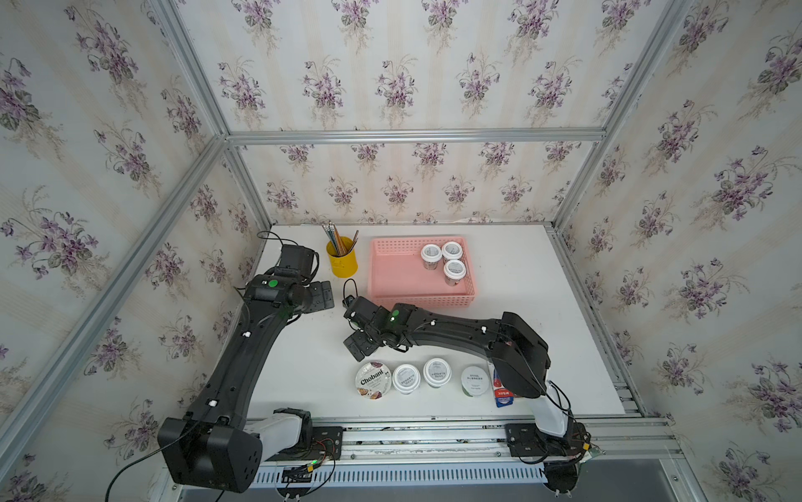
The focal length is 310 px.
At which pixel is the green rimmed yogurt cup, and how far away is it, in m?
(474, 381), 0.789 m
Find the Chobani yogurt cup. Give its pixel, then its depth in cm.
(373, 380), 79.9 cm
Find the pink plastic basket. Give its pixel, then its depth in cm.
(397, 274), 110.3 cm
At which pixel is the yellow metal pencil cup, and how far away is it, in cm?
(345, 265), 100.2 cm
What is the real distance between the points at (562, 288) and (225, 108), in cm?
123.8
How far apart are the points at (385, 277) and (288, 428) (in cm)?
55.7
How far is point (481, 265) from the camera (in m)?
1.102
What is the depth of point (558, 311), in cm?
99.1
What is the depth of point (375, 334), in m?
0.685
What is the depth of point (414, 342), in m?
0.599
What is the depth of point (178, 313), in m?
0.786
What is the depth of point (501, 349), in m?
0.482
